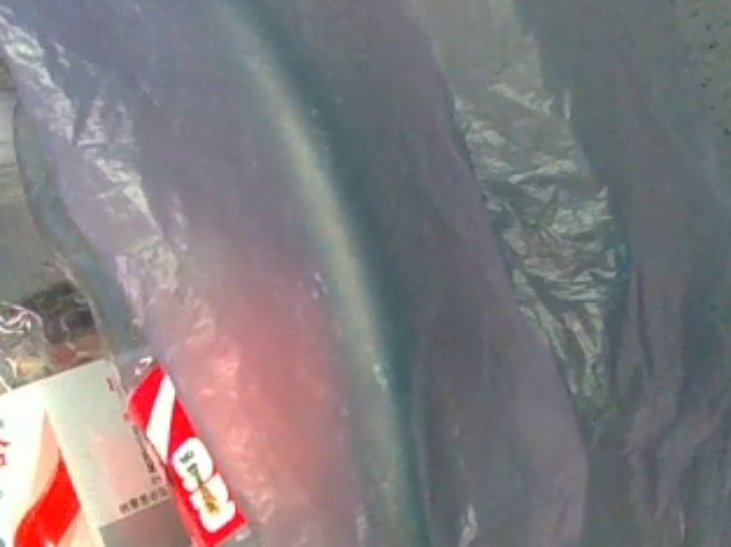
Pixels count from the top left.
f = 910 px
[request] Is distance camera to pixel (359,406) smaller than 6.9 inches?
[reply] Yes
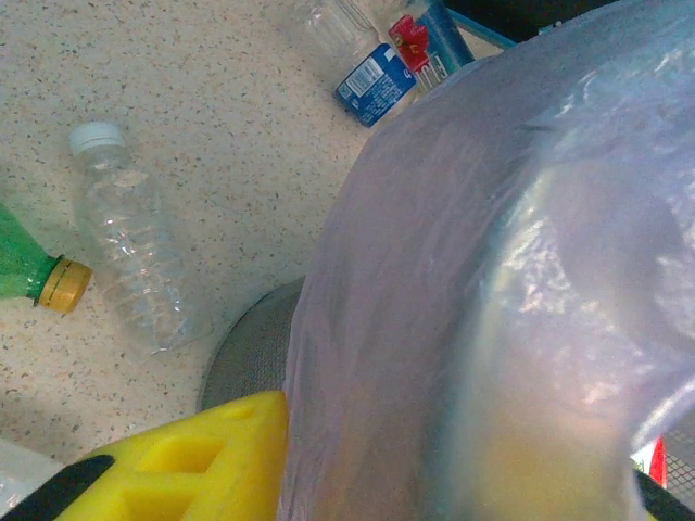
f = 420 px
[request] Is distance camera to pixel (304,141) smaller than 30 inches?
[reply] Yes
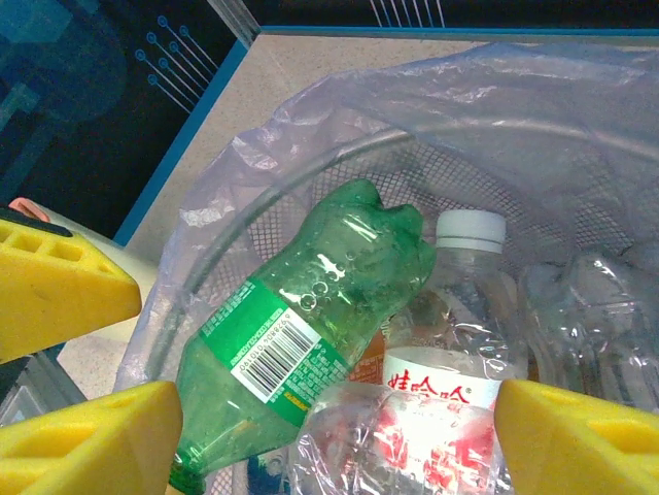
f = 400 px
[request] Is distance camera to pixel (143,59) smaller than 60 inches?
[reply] Yes
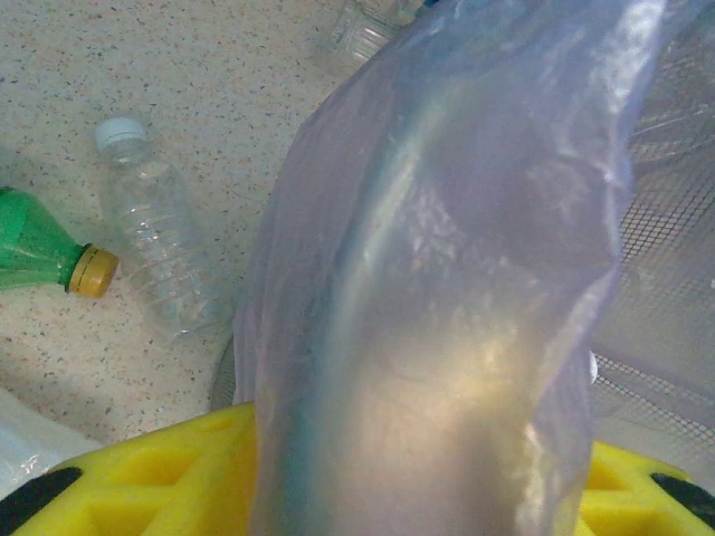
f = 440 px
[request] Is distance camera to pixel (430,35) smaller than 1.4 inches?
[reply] No
